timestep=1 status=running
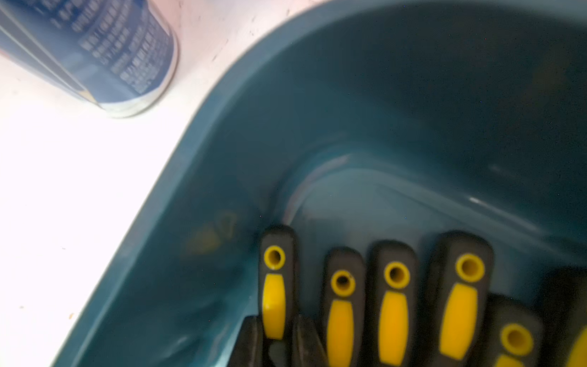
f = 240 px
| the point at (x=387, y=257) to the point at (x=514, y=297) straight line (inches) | 2.0 |
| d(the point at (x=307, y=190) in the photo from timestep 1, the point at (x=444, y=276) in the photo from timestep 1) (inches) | 2.4 |
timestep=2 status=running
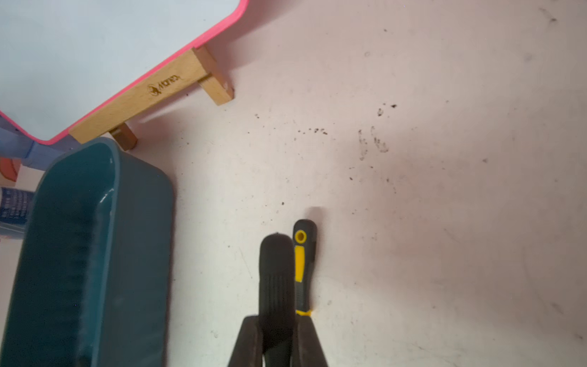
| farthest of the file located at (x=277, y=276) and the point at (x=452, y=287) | point at (x=452, y=287) |
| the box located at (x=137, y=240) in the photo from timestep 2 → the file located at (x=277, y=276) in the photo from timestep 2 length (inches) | 6.5 |
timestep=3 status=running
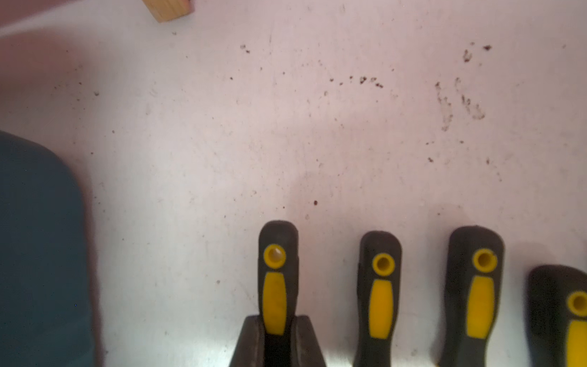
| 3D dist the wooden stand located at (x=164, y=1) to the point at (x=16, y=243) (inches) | 4.9 |
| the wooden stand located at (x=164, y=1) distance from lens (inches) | 4.9 |
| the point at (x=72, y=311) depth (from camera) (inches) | 4.2 |
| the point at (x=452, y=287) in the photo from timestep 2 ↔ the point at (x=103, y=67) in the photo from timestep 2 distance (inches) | 12.9 |
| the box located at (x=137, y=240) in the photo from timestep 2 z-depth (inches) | 7.6 |
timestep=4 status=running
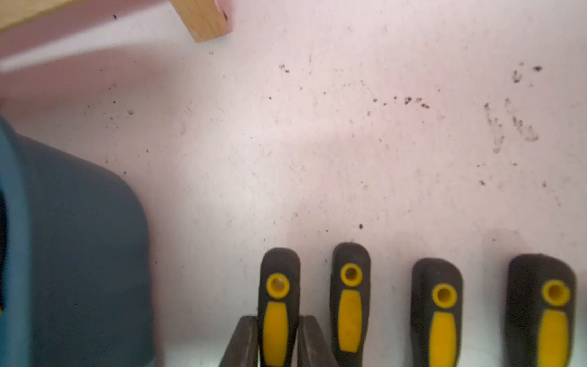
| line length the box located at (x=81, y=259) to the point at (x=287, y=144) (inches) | 3.7 |
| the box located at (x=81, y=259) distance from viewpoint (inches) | 3.1 |
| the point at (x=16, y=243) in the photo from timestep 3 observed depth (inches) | 3.6 |
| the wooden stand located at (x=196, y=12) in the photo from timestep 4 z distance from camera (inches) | 4.7 |
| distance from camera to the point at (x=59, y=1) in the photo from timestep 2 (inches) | 7.7 |
